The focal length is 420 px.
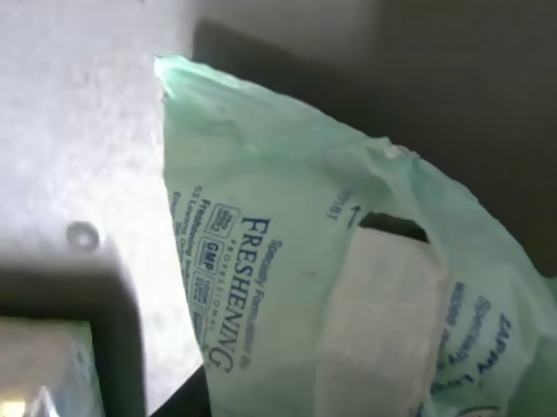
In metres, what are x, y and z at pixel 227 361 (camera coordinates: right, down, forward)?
(-0.007, 0.023, 0.064)

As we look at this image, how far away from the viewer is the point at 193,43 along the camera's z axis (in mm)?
80

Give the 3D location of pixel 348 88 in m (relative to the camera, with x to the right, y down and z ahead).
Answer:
(0.014, -0.023, 0.081)

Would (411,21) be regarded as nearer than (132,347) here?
Yes

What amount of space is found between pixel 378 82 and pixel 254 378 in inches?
2.25

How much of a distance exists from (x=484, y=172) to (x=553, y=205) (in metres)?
0.018

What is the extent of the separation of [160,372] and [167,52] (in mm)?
76

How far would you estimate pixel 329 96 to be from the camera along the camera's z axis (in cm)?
8.2

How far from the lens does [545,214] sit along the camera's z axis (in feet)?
0.288

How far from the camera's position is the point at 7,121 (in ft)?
0.291

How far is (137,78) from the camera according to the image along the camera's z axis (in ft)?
0.275

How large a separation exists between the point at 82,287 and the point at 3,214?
2.3 centimetres

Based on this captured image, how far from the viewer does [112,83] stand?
0.277 ft

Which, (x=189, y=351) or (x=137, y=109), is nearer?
(x=137, y=109)

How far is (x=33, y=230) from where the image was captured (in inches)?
3.82

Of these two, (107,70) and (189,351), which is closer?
(107,70)

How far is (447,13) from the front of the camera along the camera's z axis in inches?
2.93

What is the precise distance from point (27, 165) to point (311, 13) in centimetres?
6.5

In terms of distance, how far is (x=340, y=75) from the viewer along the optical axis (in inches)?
3.16

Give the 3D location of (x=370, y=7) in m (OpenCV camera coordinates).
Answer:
(0.017, -0.037, 0.075)
